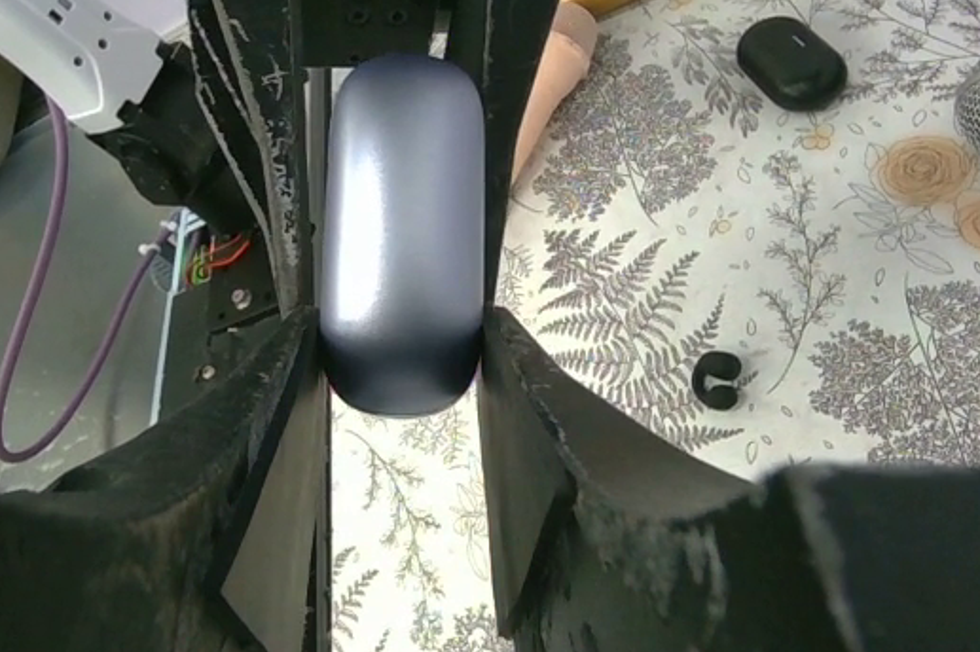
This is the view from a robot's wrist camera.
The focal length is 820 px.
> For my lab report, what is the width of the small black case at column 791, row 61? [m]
0.038
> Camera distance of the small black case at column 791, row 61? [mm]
424
